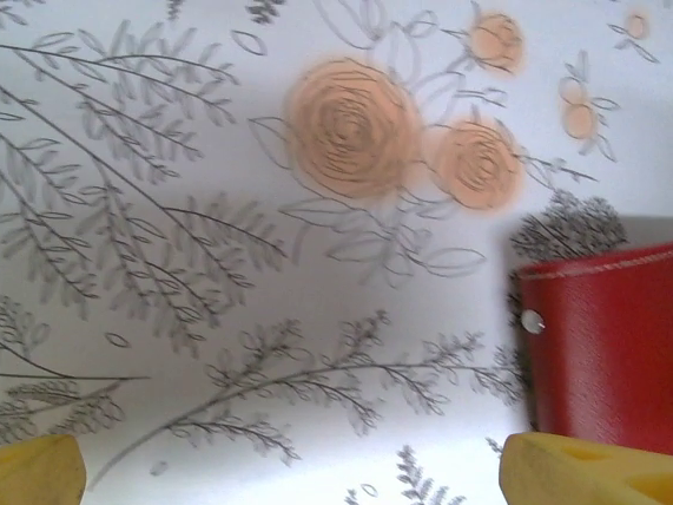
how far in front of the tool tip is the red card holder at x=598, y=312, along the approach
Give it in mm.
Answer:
44 millimeters.
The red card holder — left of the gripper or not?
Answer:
No.
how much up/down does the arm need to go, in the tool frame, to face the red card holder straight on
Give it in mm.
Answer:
Up: 8 millimeters.
